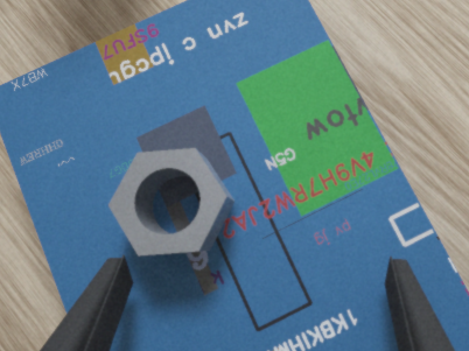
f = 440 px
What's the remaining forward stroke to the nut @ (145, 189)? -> 1.8 centimetres
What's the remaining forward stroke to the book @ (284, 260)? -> 0.8 centimetres
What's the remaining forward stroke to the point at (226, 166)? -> 3.2 centimetres
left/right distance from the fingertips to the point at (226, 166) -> left: 1.2 centimetres
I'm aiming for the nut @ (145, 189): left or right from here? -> left
